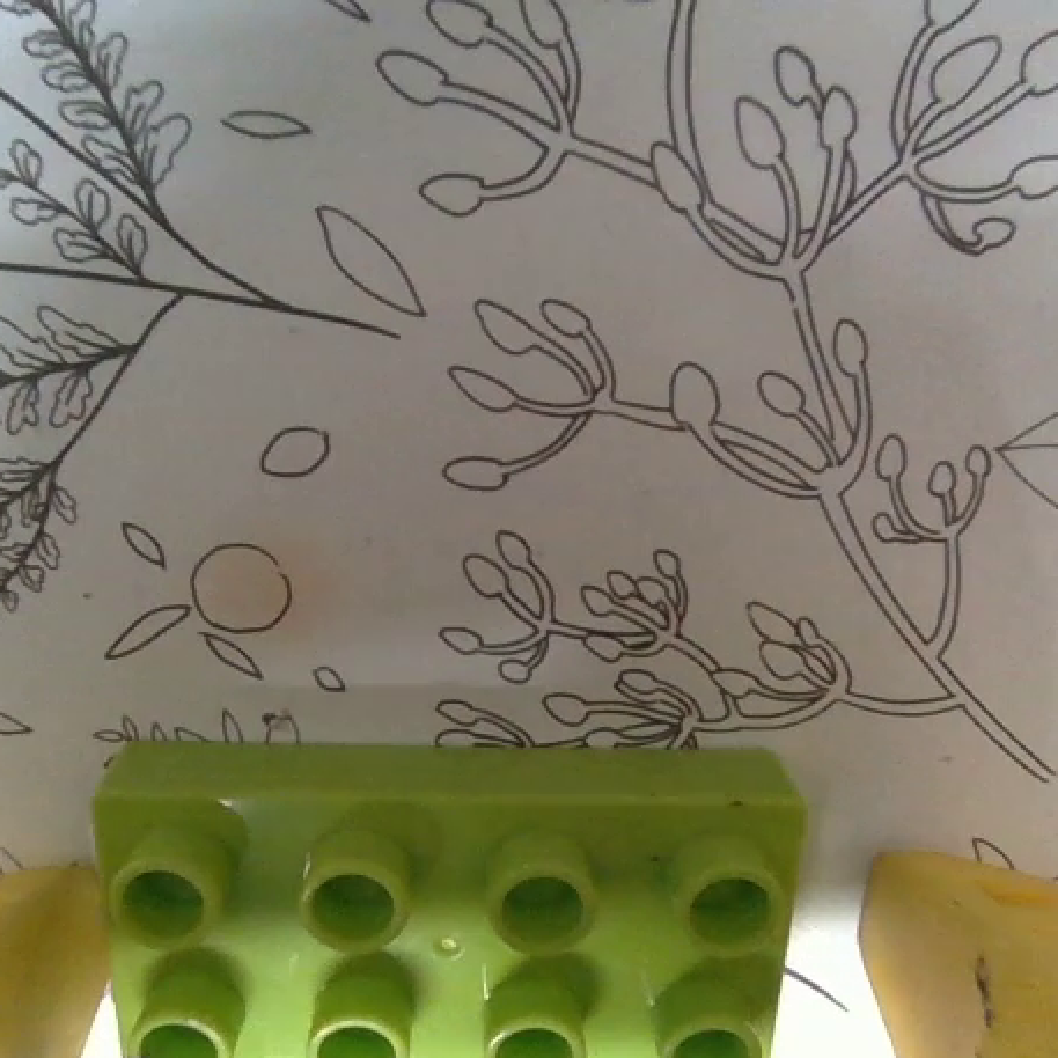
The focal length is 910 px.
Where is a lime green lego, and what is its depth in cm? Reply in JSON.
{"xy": [350, 915], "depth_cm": 8.3}
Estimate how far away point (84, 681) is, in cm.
8.5
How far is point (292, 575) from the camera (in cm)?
8.2
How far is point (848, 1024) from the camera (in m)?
0.10
